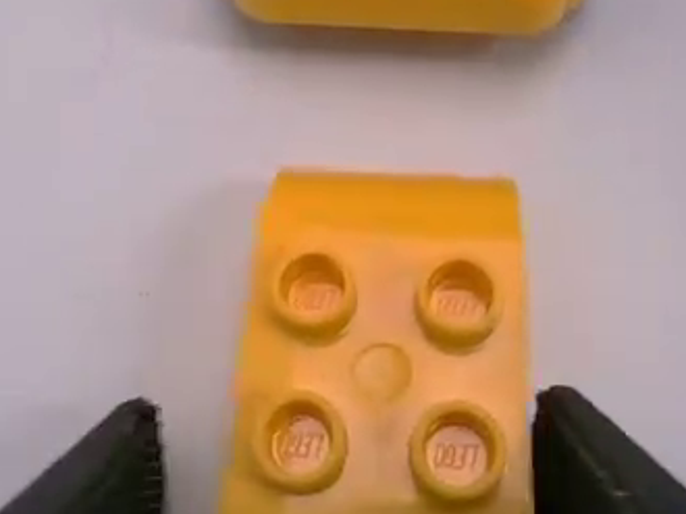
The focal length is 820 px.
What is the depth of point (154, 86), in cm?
13.3
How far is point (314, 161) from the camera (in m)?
0.124
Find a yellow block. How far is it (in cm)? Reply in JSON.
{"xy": [375, 504], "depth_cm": 8.0}
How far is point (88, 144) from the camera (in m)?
0.129
